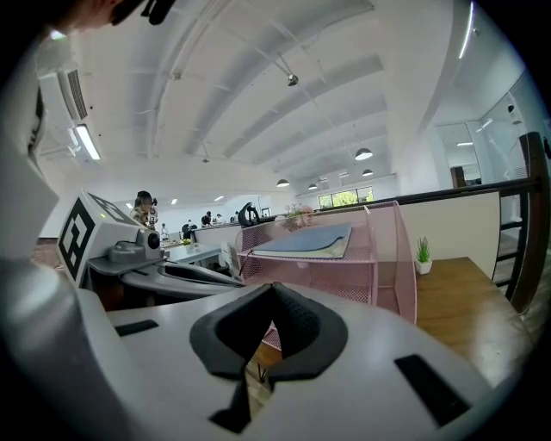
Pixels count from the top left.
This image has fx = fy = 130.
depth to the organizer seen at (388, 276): 1.2 feet.
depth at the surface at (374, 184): 15.3 feet.
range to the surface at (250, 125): 10.7 feet.
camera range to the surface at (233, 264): 3.9 feet.
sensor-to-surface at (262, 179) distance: 18.2 feet.
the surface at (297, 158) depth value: 16.8 feet.
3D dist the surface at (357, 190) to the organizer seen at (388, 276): 19.3 feet.
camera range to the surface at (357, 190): 16.7 feet.
